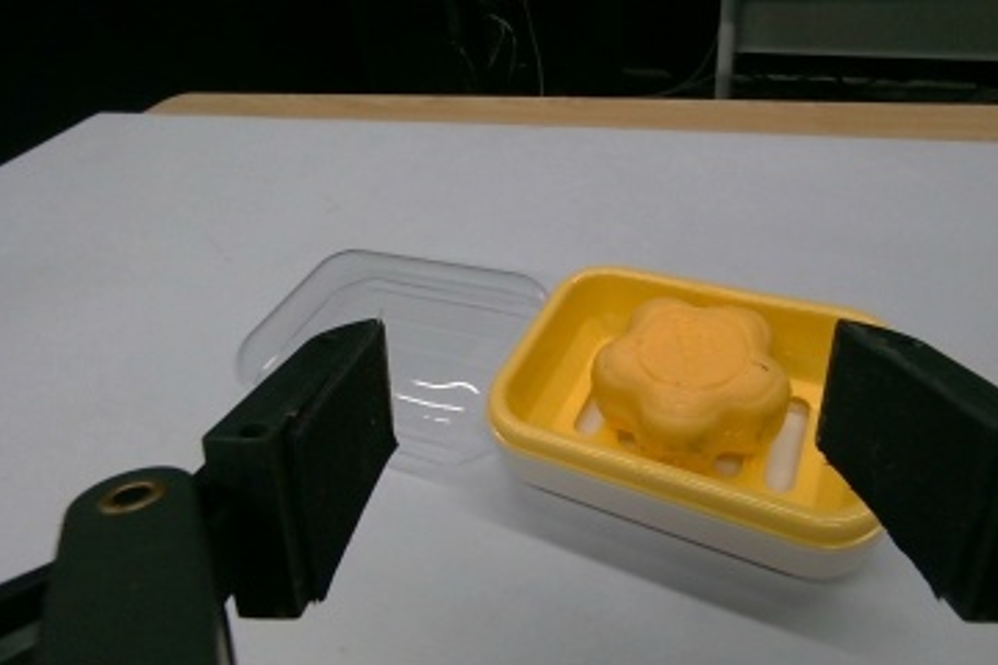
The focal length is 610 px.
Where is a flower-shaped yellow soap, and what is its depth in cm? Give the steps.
Pixel: (691, 386)
Edge pixels: (591, 373), (789, 397)
Span in pixels = √((789 − 591)² + (397 − 373)²) = 199 px
True span ≈ 6.3 cm
Depth = focal length × true span / span in pixels = 610 × 6.3 / 199 = 19.3 cm
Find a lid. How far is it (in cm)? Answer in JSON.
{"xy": [453, 311], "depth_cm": 29.9}
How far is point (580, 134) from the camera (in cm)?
41.5
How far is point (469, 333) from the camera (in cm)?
28.6
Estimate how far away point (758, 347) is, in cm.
19.7
